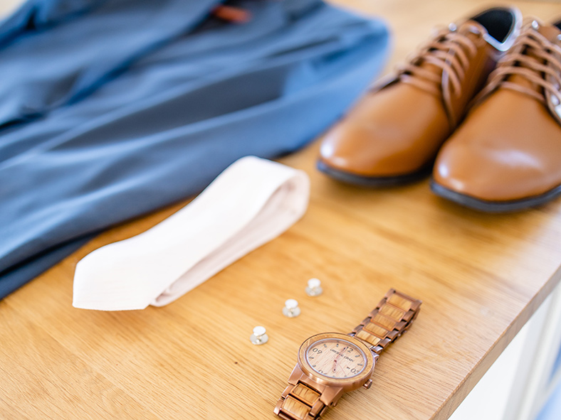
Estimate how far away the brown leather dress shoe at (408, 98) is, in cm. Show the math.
Edges: (514, 7), (347, 182)
Physical size across the line of sight: about 25.5 cm
Size in the image = sqrt((514 - 347)^2 + (182 - 7)^2) = 242 px
Focal length: about 510 px
Distance from the camera = focal length * physical size / size in the image = 510 * 25.5 / 242 = 53.7 cm
